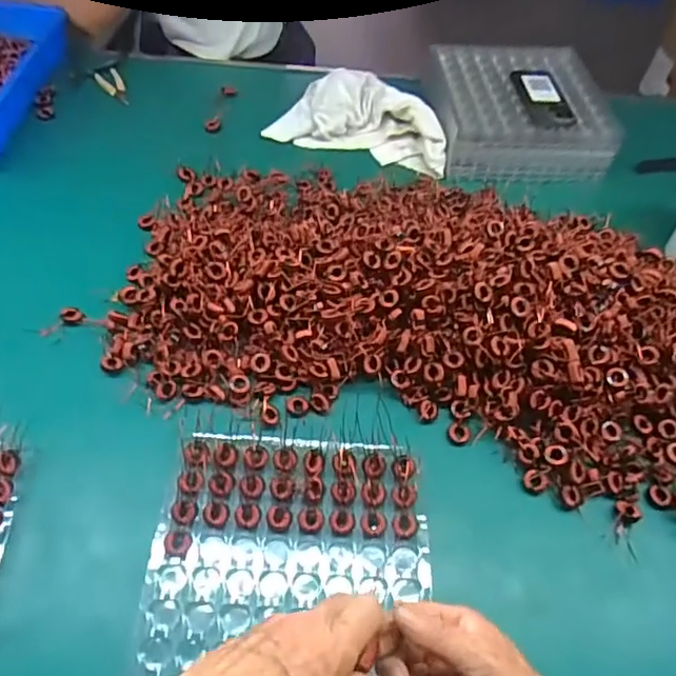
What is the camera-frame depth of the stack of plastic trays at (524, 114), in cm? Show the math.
Opposite edges: (434, 110), (612, 111)
Physical size across the line of sight ~ 32.3 cm
Size in pixels = sqrt((612 - 434)**2 + (111 - 110)**2) = 178 px
Focal length ~ 590 px
Distance from the camera = focal length * physical size / size in pixels = 590 * 32.3 / 178 = 107.1 cm
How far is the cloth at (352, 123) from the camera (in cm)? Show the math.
Opposite edges: (262, 131), (445, 173)
Physical size across the line of sight ~ 33.4 cm
Size in pixels = sqrt((445 - 262)**2 + (173 - 131)**2) = 188 px
Distance from the camera = focal length * physical size / size in pixels = 590 * 33.4 / 188 = 104.8 cm
